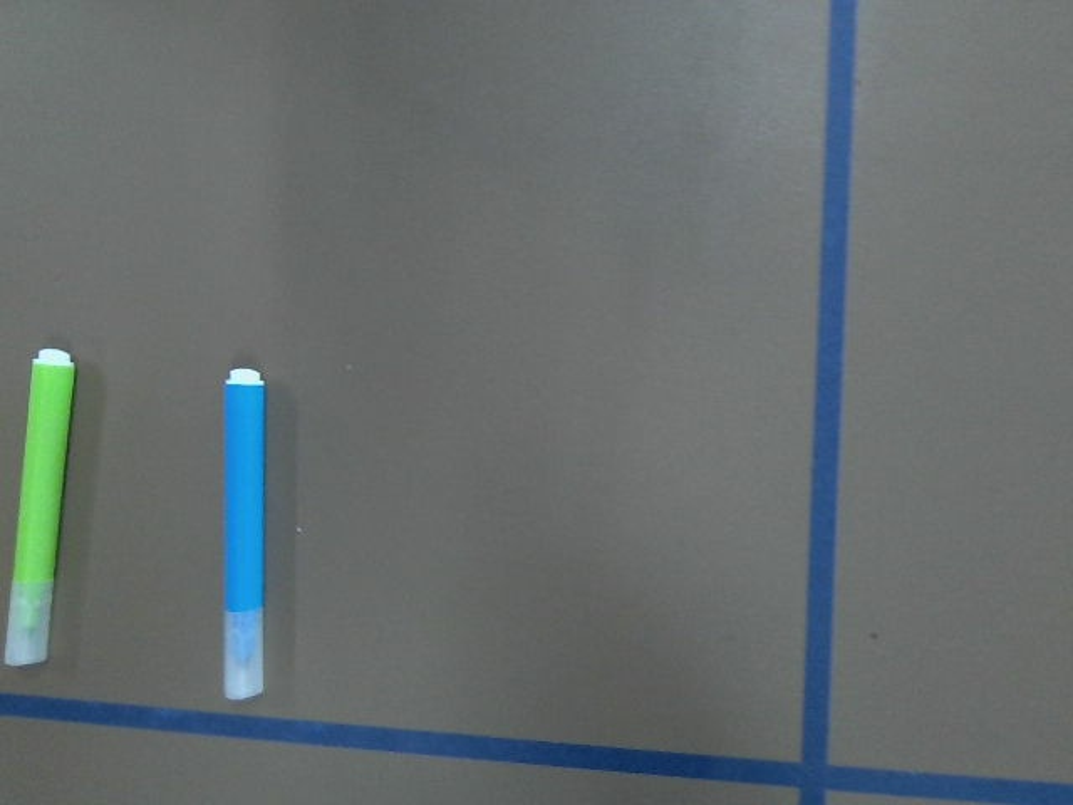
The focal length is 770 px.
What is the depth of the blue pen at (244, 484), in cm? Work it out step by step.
Actual size ≈ 14.2 cm
Edges: (244, 369), (244, 698)
Size in pixels = 698 - 369 = 329 px
Depth = focal length · actual size / size in pixels = 770 · 14.2 / 329 = 33.2 cm
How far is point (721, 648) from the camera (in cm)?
31.4
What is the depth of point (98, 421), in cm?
34.0
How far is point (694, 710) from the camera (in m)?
0.315
